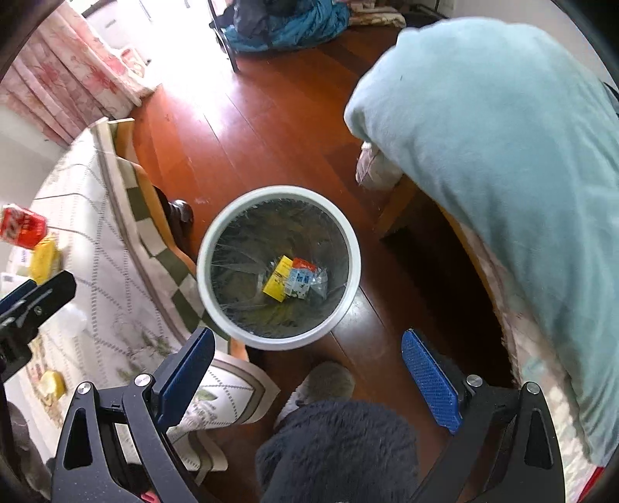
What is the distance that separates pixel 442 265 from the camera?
579mm

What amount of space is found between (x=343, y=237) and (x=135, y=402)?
1.070 feet

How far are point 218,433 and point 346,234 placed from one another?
0.66 m

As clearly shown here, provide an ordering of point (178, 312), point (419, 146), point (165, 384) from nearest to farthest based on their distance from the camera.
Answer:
point (165, 384), point (419, 146), point (178, 312)

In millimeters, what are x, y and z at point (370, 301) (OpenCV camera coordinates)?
(156, 99, 582)

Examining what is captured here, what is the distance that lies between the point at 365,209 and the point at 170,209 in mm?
547

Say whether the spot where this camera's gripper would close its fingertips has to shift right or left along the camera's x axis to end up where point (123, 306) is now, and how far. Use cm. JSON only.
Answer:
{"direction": "left", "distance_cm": 22.6}

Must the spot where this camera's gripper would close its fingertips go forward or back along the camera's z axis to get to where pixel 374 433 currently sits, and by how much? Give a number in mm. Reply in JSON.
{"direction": "forward", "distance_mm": 24}

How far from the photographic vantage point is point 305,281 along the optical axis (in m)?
0.55

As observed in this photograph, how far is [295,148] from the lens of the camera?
2.195 ft

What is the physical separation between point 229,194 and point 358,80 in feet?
2.15

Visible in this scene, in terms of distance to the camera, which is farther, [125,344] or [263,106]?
[263,106]

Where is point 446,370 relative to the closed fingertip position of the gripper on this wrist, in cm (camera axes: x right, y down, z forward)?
(5.2, 0.5, -5.6)

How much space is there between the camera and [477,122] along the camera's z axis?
0.10 meters

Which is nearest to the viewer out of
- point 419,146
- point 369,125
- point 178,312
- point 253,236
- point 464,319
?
point 419,146

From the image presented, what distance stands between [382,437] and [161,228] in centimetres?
51.8

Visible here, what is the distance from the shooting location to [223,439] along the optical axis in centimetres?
53.3

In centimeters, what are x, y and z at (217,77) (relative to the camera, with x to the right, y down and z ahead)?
(-41.2, -83.8, 78.4)

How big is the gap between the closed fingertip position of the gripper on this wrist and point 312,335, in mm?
194

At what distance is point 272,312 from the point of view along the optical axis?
0.48m

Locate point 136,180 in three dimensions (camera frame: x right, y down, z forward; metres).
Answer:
(-0.354, -0.171, 0.379)

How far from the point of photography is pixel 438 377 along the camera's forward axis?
7.3cm

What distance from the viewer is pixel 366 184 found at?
398mm

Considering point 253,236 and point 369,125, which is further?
point 253,236

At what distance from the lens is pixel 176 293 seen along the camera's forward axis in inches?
14.83

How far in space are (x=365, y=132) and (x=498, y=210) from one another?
160mm

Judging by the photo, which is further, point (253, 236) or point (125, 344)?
point (253, 236)
